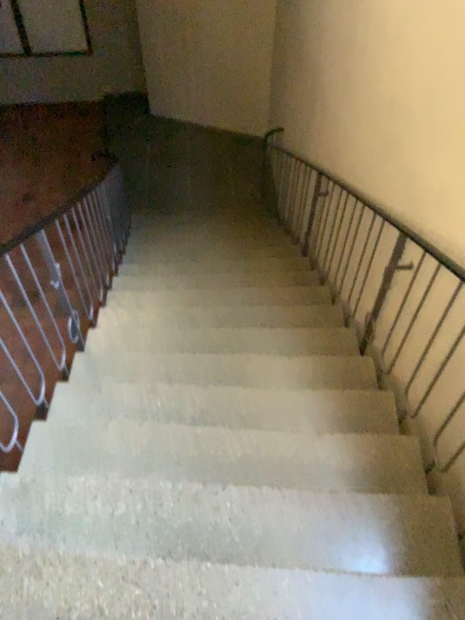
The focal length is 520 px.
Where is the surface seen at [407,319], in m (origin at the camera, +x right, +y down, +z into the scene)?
(0.87, 0.08, 2.57)

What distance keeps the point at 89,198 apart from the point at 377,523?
2605mm

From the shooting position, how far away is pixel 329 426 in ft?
7.56

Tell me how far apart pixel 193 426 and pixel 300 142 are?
11.5ft

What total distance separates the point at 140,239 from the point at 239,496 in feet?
11.4

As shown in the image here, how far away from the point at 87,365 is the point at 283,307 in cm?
141

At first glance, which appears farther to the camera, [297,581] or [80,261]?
[80,261]

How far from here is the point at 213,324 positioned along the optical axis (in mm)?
3297

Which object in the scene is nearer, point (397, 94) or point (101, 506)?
point (101, 506)

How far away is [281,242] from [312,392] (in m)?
2.58

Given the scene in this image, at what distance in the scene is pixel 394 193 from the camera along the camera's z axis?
2711mm

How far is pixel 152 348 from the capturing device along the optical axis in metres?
2.99

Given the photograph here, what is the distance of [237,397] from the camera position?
2.50m

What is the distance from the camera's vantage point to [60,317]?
2.61m

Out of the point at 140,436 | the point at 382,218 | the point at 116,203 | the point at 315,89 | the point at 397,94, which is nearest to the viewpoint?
the point at 140,436

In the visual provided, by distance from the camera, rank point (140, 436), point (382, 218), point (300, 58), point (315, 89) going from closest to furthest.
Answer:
point (140, 436), point (382, 218), point (315, 89), point (300, 58)

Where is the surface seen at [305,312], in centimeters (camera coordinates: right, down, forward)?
(50, 6, 350)

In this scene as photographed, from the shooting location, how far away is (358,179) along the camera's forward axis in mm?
3316

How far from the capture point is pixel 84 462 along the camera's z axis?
2.03 metres

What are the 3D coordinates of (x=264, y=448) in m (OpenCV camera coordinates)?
(0.13, 0.59, 2.14)

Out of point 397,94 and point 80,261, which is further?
point 80,261

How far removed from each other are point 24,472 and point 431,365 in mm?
1738

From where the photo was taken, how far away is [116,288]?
3889 mm
